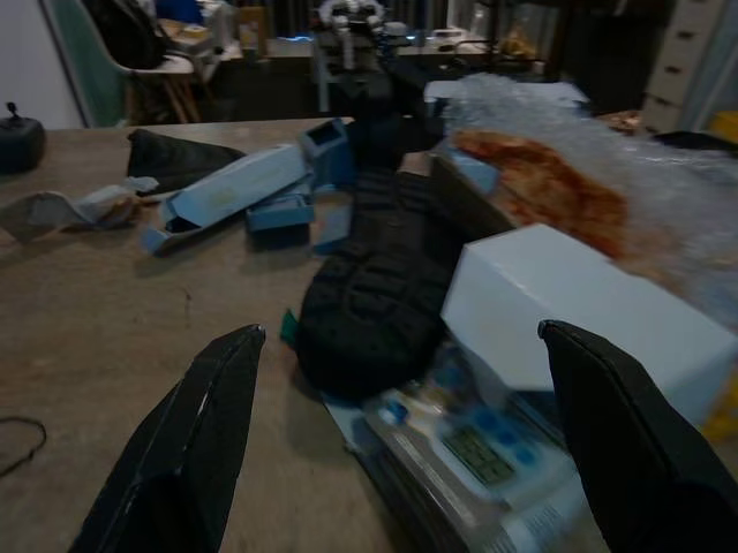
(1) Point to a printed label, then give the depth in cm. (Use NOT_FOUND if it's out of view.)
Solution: 467,442, 18.0 centimetres
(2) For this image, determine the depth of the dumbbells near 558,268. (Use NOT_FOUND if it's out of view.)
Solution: NOT_FOUND
